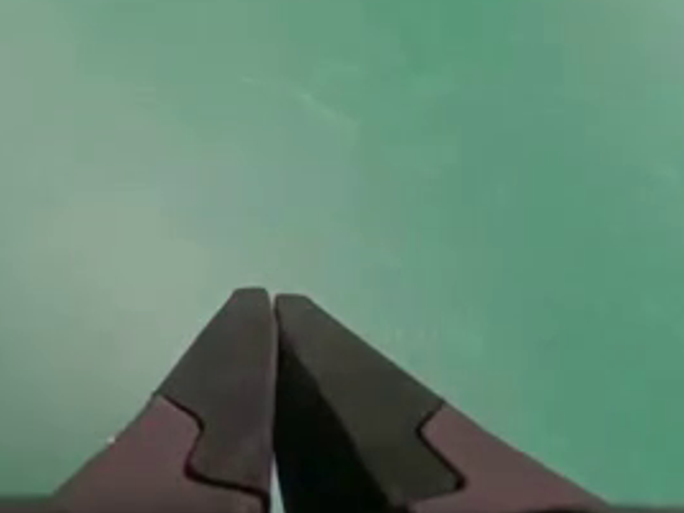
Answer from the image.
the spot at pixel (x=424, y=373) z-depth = 17.8 cm
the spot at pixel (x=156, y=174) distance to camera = 17.2 cm
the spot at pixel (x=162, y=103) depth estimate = 17.7 cm
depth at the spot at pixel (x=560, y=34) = 21.9 cm
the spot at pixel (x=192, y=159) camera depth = 17.6 cm
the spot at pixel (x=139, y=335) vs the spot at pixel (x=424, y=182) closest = the spot at pixel (x=139, y=335)
